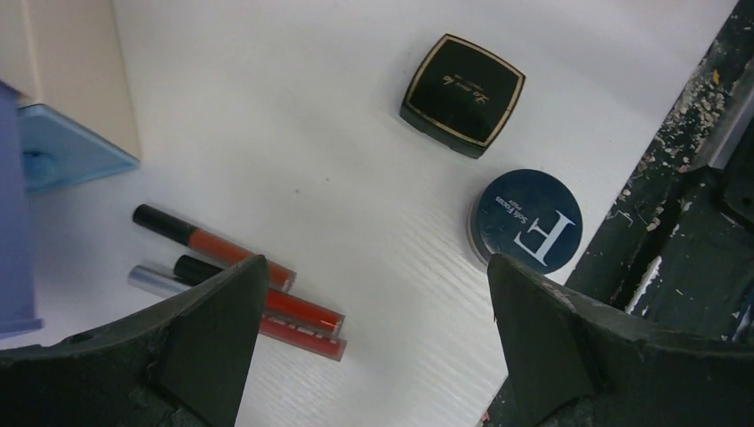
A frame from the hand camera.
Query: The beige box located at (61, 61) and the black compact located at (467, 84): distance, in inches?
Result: Just about 8.7 inches.
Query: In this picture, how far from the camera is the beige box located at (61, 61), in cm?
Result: It's about 19.0 centimetres away.
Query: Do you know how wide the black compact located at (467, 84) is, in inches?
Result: Just about 2.6 inches.
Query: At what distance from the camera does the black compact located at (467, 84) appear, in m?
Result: Approximately 0.246 metres.
